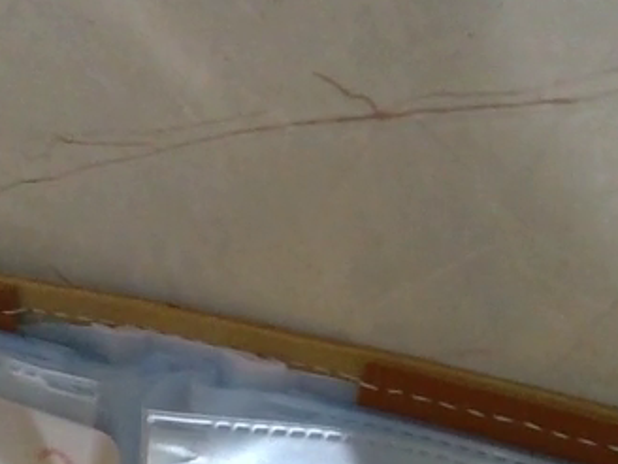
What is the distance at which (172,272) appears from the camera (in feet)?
0.29

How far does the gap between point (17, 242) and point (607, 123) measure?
6.9 centimetres

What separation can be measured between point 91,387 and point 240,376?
0.02 m

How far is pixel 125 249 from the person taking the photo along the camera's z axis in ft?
0.29

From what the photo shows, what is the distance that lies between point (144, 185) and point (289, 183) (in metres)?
0.02

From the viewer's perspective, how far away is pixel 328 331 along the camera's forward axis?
0.09 metres

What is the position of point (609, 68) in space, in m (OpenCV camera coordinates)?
(0.027, -0.015, 0.071)

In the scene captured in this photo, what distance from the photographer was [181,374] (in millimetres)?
89

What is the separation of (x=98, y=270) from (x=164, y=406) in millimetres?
19

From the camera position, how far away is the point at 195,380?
0.09 meters

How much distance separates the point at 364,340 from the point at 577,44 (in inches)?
1.48

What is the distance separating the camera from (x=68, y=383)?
0.09 metres

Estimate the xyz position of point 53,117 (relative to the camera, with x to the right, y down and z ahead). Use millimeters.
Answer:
(-30, -13, 86)

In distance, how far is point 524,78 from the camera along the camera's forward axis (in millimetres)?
73

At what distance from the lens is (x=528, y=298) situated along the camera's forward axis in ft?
0.26

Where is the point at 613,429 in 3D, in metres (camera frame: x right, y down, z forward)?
(0.033, 0.021, 0.081)

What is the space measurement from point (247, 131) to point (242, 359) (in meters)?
0.03

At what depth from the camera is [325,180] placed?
0.08 metres
